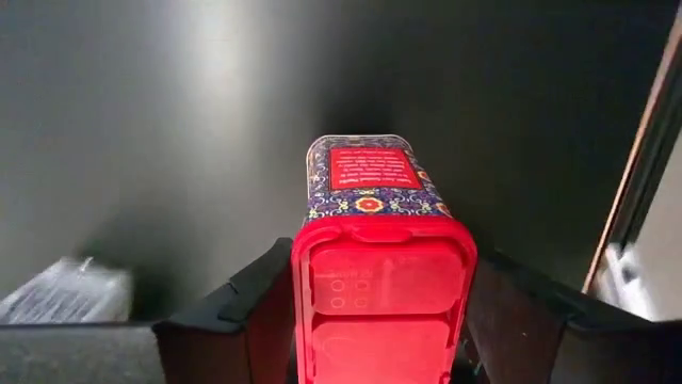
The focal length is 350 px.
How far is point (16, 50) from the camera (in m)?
0.17
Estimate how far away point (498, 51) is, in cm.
17.7
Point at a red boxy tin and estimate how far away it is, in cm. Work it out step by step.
Location: (385, 252)
Endpoints: (292, 259), (475, 259)
Size in the image = 475 - 292 = 183 px
Real size ~ 4.5 cm
Distance = focal length * real size / size in the image = 350 * 4.5 / 183 = 8.6 cm
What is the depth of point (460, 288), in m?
0.09
